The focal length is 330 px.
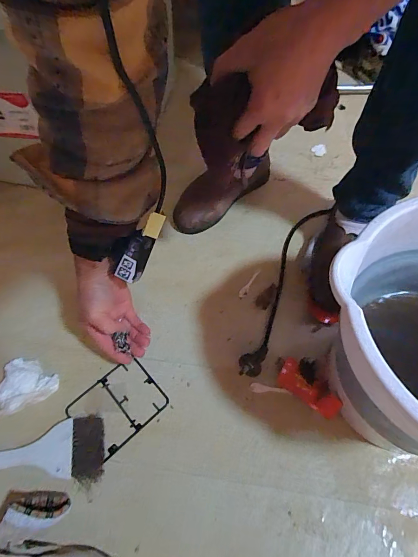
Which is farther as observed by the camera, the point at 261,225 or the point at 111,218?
the point at 261,225

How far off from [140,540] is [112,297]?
296mm

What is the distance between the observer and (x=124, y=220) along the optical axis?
0.32m

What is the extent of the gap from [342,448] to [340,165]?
22.01 inches

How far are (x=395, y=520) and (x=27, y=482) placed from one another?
0.46 m

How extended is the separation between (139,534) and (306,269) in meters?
0.45

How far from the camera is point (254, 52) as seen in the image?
281 millimetres

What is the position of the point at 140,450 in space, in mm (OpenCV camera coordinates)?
(-94, 235, 453)

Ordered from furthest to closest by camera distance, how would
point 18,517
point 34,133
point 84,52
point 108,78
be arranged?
point 34,133 → point 18,517 → point 108,78 → point 84,52

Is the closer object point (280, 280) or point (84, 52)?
point (84, 52)

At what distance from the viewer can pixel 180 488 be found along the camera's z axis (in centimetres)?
43.0

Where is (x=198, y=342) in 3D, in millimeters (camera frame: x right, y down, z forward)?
(-17, 102, 529)

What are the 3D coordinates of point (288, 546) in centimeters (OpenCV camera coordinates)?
(9.5, 32.0, 39.5)

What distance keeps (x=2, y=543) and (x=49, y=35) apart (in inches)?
19.64

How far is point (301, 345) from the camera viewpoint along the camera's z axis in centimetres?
51.6

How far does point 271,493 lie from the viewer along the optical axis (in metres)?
0.42

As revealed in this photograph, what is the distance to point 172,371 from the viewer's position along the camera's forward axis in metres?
0.51

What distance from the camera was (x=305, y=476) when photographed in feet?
1.42

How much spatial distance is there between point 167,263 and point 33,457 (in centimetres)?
35.0

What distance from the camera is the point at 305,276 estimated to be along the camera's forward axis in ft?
1.88

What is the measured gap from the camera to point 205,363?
51.2 centimetres

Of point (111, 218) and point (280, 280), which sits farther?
point (280, 280)

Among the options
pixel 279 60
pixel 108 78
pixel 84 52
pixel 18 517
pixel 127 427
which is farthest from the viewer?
pixel 127 427
